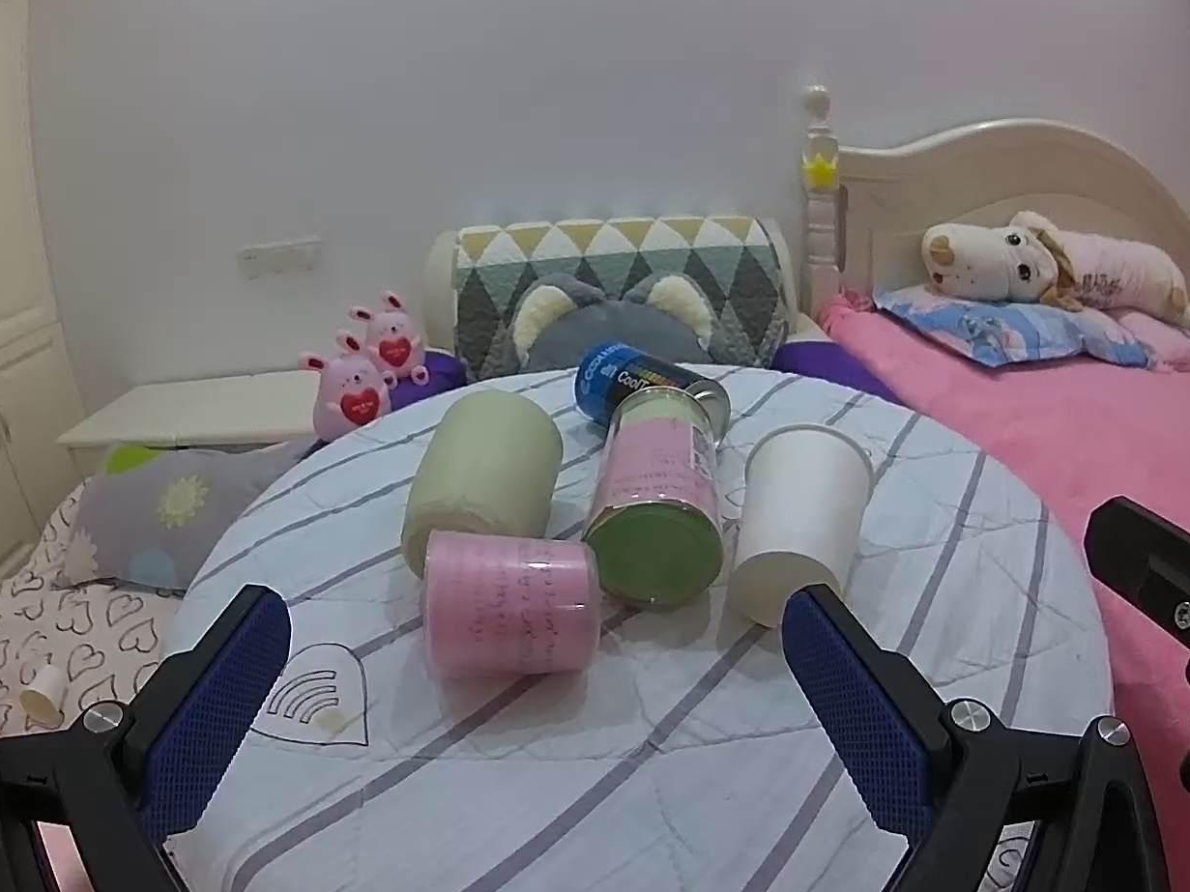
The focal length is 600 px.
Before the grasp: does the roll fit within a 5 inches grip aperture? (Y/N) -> Y
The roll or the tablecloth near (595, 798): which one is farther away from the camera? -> the roll
